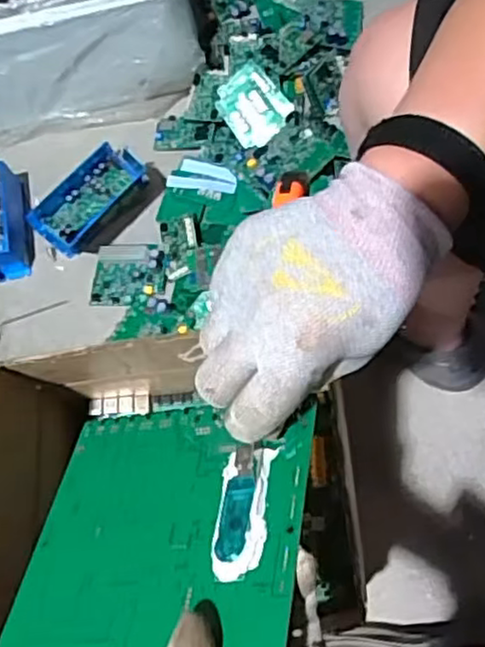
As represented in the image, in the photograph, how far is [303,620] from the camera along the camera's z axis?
12.97 inches

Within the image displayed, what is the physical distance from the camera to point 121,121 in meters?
1.037

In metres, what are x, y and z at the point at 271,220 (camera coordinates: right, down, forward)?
(0.015, -0.052, 0.330)

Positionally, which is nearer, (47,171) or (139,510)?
(139,510)

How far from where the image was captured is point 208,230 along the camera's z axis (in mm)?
969

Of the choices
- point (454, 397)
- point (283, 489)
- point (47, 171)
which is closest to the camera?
point (283, 489)

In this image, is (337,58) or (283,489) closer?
(283,489)

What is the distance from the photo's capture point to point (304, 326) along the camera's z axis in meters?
0.301

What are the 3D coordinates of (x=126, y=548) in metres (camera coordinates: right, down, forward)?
(-0.057, 0.112, 0.361)

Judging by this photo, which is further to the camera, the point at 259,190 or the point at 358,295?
the point at 259,190

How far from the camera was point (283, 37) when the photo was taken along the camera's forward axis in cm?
99.9

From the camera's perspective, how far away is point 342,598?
0.605m

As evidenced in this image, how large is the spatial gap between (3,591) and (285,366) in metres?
0.380

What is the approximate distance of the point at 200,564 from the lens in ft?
1.089

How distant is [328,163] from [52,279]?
42.4cm

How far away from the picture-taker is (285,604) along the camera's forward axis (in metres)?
0.301

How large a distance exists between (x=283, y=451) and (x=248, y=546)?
0.050 meters

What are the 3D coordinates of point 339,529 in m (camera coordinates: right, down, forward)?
(0.091, 0.187, 0.633)

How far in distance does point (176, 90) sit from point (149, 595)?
33.26 inches

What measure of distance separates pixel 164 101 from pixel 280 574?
0.867m

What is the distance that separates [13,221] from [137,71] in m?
0.278

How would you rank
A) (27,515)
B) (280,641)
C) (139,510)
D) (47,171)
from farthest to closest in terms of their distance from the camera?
(47,171), (27,515), (139,510), (280,641)

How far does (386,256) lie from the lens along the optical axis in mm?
315
